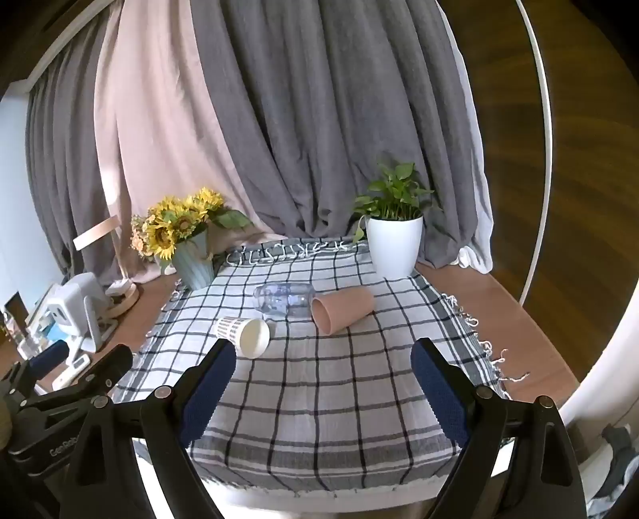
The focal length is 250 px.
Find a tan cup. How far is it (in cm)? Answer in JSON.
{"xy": [336, 310], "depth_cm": 42.2}
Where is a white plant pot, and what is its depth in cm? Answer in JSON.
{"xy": [393, 242], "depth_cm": 53.4}
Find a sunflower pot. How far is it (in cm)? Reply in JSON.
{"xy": [191, 260], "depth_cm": 60.6}
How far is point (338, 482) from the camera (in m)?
0.23
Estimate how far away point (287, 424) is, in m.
0.30
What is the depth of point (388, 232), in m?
0.52
